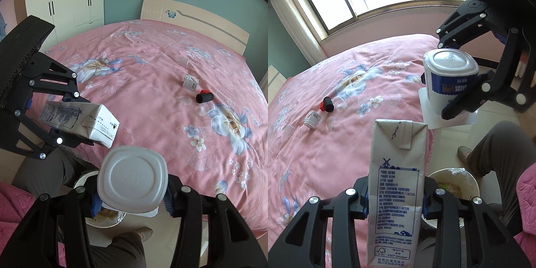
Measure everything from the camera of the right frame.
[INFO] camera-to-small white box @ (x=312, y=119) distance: 367 mm
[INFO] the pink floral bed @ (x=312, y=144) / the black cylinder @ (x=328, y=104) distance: 147 mm
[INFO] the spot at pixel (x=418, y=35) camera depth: 561 mm
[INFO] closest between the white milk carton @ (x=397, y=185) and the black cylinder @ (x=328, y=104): the white milk carton
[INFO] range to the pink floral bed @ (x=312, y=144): 346 mm
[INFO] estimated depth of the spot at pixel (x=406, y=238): 64 mm
